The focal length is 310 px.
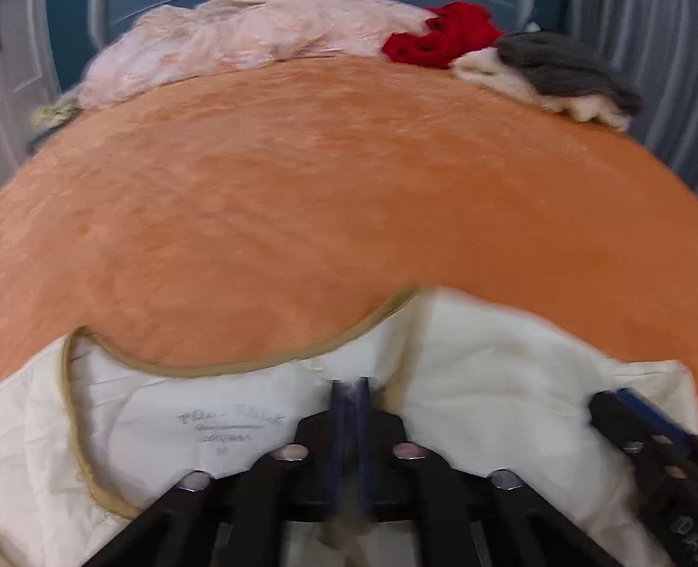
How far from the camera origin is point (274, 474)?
0.210 feet

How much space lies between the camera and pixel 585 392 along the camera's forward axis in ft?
0.359

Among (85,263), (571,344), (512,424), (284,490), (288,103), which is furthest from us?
(288,103)

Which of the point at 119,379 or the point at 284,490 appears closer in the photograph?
the point at 284,490

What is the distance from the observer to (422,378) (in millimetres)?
115

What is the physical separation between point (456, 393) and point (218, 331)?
104 mm

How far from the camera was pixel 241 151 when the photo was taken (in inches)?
9.95

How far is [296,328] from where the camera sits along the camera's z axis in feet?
0.435

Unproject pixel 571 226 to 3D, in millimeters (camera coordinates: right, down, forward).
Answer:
(172, -48, 198)

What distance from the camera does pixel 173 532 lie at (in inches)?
1.65

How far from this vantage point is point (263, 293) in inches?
5.73

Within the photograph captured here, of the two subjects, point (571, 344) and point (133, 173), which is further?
point (133, 173)

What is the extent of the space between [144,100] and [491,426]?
0.841m

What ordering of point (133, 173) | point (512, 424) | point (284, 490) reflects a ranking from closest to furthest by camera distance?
point (284, 490) < point (512, 424) < point (133, 173)

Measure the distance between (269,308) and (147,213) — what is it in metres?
0.142

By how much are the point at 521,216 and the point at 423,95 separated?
0.315 metres

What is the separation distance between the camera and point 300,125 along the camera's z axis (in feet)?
0.961

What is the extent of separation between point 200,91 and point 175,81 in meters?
0.291

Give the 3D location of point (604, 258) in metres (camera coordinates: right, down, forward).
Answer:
(0.188, -0.024, 0.176)

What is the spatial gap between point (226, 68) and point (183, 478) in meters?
0.846

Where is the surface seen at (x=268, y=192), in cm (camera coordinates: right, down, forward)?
(-5.5, -6.3, 20.5)

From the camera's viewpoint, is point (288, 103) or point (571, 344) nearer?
point (571, 344)

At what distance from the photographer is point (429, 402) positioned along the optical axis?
109 mm
